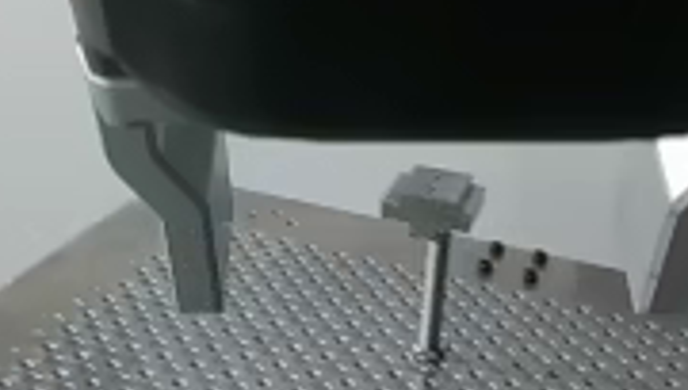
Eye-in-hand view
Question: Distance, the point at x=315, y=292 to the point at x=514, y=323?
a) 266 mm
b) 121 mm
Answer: b

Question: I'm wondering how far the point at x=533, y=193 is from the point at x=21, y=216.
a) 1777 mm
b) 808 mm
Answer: b

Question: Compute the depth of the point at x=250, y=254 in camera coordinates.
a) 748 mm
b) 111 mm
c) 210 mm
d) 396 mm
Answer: a

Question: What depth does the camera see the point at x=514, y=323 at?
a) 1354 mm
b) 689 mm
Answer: b

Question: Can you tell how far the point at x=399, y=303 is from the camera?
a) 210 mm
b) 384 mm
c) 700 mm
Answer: c

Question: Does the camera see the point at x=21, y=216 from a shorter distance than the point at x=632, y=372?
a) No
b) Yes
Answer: a

